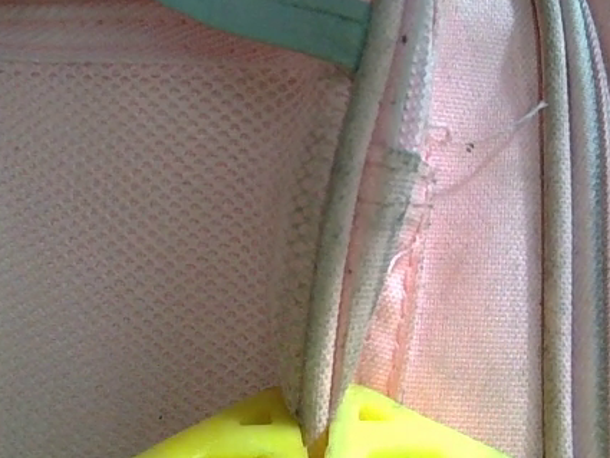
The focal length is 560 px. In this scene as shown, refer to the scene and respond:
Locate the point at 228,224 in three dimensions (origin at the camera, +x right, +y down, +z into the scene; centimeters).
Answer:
(-1.2, -0.1, 9.1)

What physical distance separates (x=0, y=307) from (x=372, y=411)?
7.1 cm

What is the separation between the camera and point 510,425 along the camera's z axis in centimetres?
9.4

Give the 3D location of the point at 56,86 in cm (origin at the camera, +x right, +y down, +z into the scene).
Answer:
(-4.3, -2.5, 9.6)

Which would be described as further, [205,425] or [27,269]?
[27,269]

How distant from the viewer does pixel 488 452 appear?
0.228 feet

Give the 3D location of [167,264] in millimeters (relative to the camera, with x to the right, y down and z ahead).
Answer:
(-23, 6, 94)

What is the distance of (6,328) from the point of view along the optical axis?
10.4 centimetres

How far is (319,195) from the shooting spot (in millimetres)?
79

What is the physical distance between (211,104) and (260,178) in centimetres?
1.5

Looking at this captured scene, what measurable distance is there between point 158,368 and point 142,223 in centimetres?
2.5

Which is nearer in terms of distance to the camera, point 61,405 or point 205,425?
point 205,425

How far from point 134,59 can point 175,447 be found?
0.060m

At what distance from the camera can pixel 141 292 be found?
0.096m

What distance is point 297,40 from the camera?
7.8 cm

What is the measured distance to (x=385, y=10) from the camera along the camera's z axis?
74mm

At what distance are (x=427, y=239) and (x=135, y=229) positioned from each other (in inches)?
1.94

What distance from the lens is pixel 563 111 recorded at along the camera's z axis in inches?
3.75

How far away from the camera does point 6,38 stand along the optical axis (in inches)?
3.91
